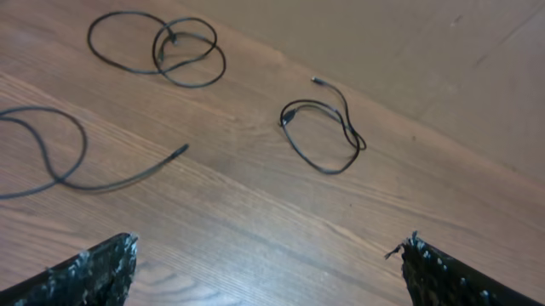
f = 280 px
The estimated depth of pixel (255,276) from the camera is thirty-nine centimetres.
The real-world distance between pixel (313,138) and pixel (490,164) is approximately fifty centimetres.
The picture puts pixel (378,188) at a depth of fifty-four centimetres.
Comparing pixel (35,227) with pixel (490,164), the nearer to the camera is pixel (35,227).
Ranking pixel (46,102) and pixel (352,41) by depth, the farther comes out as pixel (352,41).
